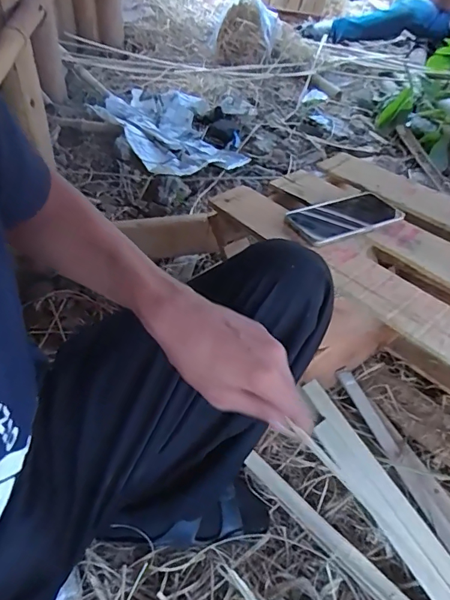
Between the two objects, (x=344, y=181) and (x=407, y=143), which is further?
(x=407, y=143)

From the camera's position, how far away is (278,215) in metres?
0.632

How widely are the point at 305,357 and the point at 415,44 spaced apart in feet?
6.800

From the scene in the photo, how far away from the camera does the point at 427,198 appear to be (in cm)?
68.2

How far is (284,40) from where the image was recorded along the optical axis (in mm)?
1801

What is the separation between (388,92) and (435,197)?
1.131m

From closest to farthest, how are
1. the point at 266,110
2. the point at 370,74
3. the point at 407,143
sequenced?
the point at 407,143 → the point at 266,110 → the point at 370,74

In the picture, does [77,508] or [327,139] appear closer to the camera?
[77,508]

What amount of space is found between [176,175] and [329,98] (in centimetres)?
78.2

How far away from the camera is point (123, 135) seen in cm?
126.0

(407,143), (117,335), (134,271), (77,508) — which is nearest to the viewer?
(134,271)

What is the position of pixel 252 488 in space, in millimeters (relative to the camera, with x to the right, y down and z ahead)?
(41, 283, 669)

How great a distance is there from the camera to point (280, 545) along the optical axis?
25.00 inches

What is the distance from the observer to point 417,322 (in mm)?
495

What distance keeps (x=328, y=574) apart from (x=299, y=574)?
0.038 meters

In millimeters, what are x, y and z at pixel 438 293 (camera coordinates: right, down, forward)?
(257, -8, 535)

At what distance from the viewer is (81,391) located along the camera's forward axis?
1.518ft

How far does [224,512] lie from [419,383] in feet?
1.328

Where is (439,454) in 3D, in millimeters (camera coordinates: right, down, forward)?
(331, 238, 685)

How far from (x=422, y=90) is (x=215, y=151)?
2.415 feet

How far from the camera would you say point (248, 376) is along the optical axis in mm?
325

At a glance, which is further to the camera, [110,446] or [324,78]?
[324,78]

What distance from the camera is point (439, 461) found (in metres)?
0.679
